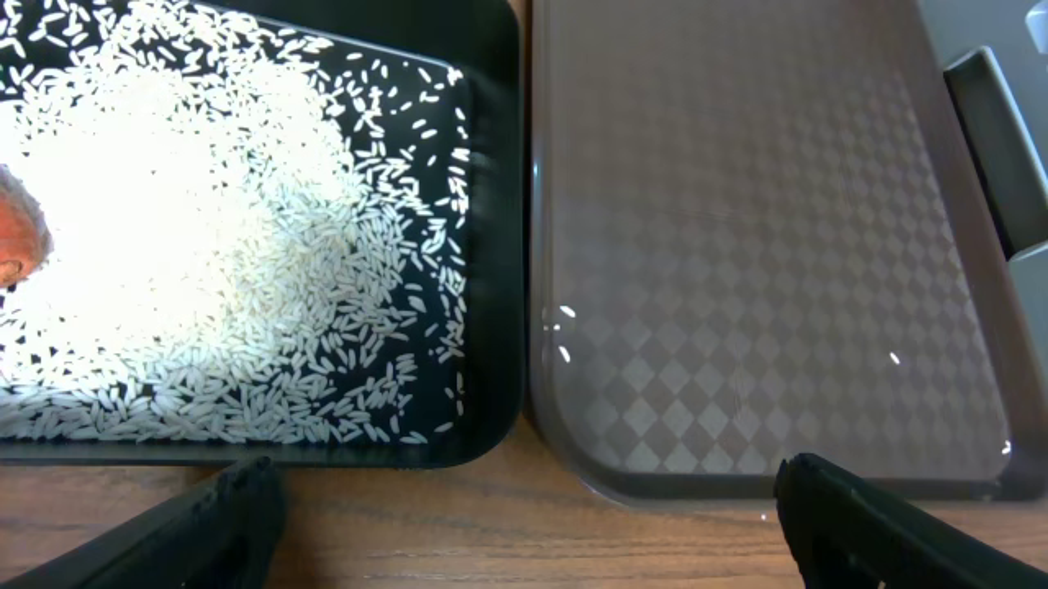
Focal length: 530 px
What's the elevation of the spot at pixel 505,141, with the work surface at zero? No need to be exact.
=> ~18 millimetres
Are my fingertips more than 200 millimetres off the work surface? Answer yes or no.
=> no
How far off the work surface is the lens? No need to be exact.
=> ~193 millimetres
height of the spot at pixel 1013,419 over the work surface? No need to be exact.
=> ~0 millimetres
